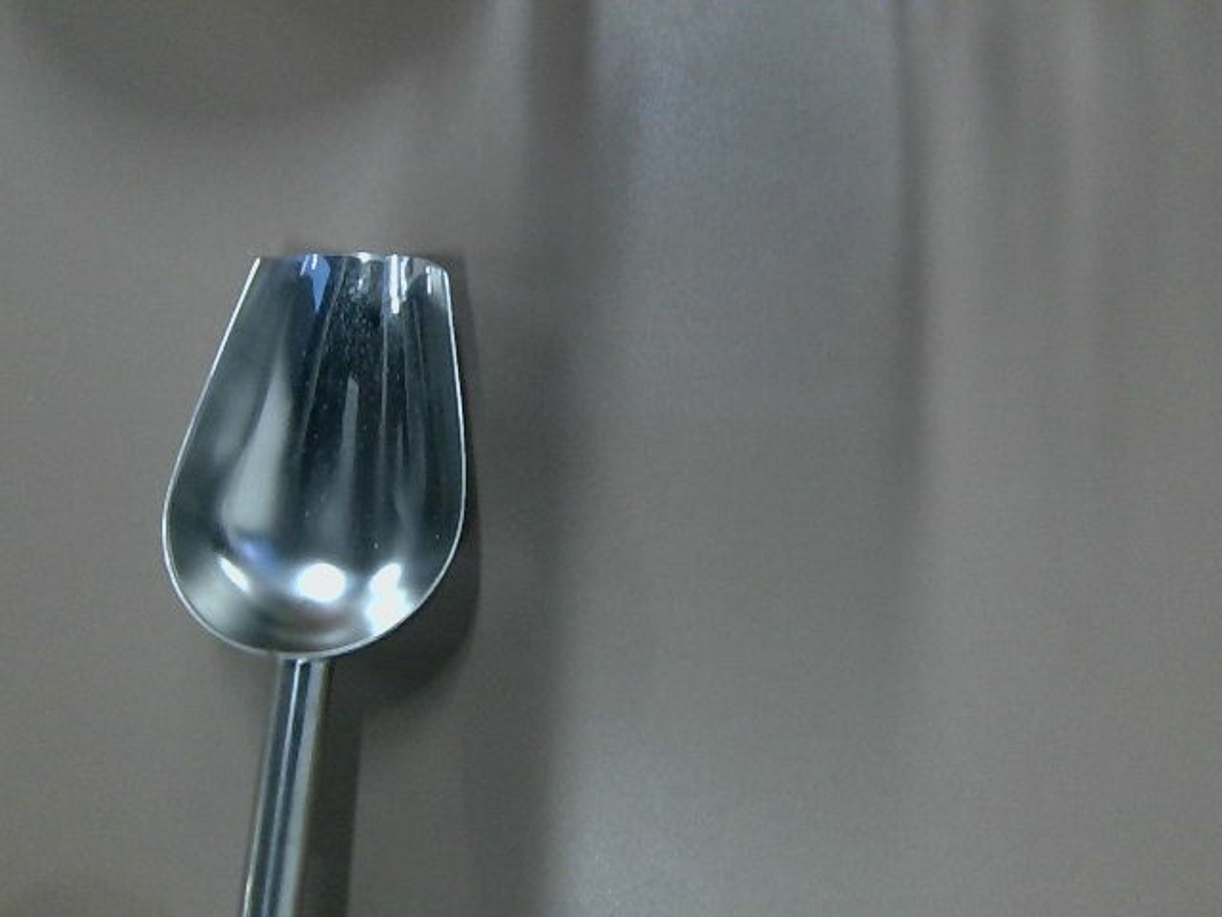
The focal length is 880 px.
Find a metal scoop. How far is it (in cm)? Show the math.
Location: (316, 501)
Opposite edges: (163, 523), (409, 616)
Apparent size = sqrt((409 - 163)^2 + (616 - 523)^2) = 263 px
Actual size ≈ 8.5 cm
Distance = focal length * actual size / apparent size = 880 * 8.5 / 263 = 28.4 cm
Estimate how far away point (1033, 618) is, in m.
0.316
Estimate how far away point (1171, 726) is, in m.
0.312
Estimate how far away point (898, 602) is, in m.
0.318
